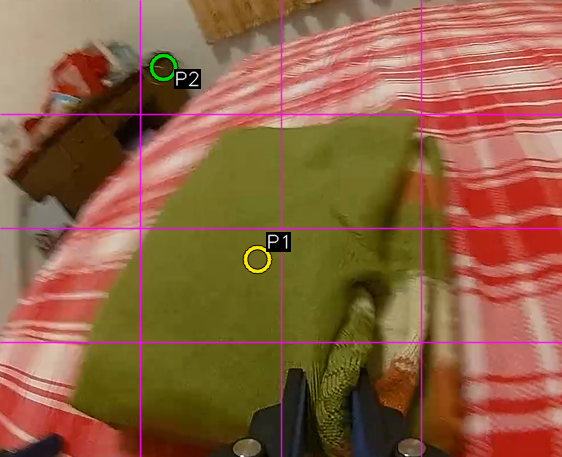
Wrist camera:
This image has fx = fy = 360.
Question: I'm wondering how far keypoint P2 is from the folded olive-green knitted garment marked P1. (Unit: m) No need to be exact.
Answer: 2.3

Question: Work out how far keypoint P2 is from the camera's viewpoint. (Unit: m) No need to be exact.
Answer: 2.1

